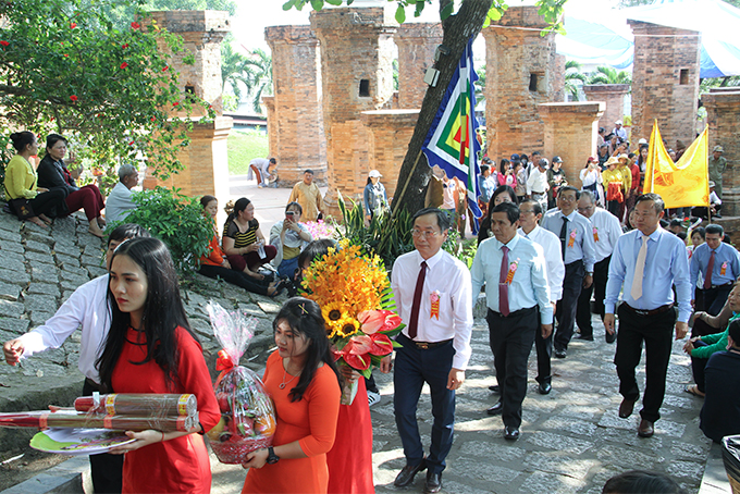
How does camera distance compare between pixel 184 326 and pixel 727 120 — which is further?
pixel 727 120

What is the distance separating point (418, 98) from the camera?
2520 centimetres

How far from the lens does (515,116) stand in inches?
804

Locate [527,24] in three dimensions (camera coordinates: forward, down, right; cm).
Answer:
(1928, -648, 458)

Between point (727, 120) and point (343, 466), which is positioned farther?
point (727, 120)

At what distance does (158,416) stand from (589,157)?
1594 centimetres

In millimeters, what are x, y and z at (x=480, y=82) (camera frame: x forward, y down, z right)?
(39500, -9840, 6592)

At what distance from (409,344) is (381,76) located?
14082mm

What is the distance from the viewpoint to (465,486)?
14.4 ft

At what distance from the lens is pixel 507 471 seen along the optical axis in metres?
4.59

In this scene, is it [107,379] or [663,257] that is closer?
[107,379]

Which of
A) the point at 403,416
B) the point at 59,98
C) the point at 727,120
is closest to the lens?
the point at 403,416

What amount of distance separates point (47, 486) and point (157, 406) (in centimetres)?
179

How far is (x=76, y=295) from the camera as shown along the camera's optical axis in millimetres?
3078

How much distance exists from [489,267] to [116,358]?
319 centimetres

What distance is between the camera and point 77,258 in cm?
739

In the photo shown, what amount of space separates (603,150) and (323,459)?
18.3 m

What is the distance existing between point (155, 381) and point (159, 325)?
219mm

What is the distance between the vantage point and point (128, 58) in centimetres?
754

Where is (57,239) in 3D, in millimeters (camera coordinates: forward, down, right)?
(7684, -82, -3632)

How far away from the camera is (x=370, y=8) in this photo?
16.3 m

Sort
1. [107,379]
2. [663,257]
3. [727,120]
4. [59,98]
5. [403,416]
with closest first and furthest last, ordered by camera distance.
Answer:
[107,379], [403,416], [663,257], [59,98], [727,120]

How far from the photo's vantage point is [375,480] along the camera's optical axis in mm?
4430
